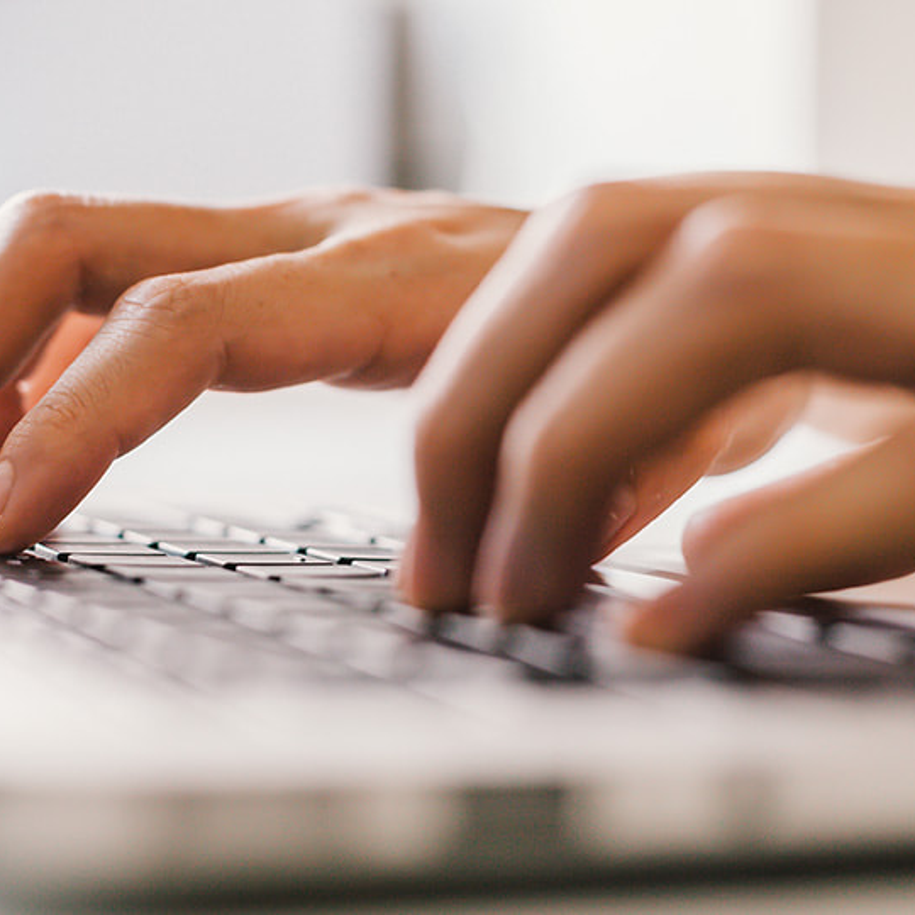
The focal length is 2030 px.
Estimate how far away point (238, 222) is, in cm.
39.5
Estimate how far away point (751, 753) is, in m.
0.163
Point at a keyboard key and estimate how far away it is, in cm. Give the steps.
Position in the image: (258, 560)
Edges: (194, 558), (331, 563)
Size in pixels = √((331 - 194)² + (563 - 558)²) = 137 px
Actual size ≈ 1.8 cm
Distance = focal length × actual size / size in pixels = 2030 × 1.8 / 137 = 26.7 cm
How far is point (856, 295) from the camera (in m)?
0.216
